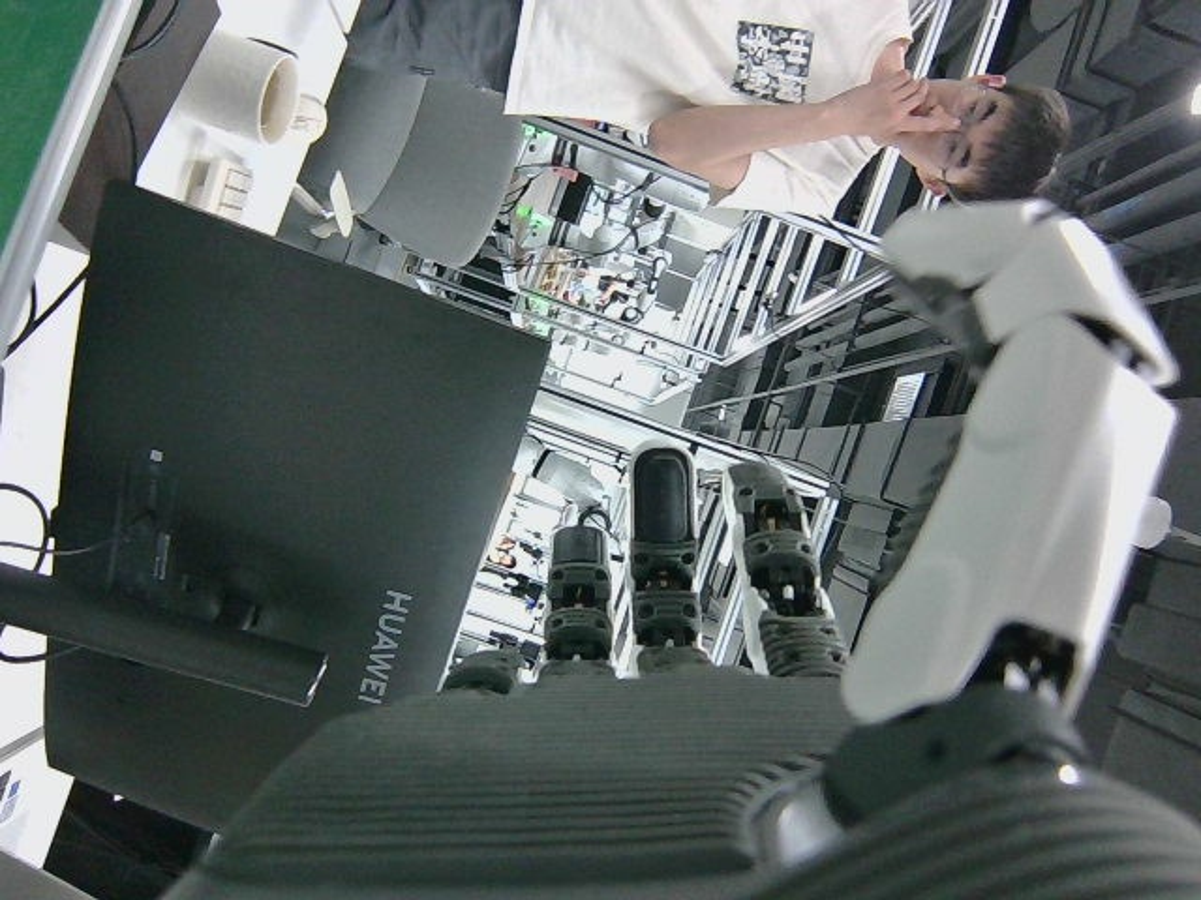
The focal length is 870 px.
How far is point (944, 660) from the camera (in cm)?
9.7
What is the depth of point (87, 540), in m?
0.656
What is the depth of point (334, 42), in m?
1.096
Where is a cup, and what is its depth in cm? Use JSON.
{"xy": [244, 83], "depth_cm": 75.2}
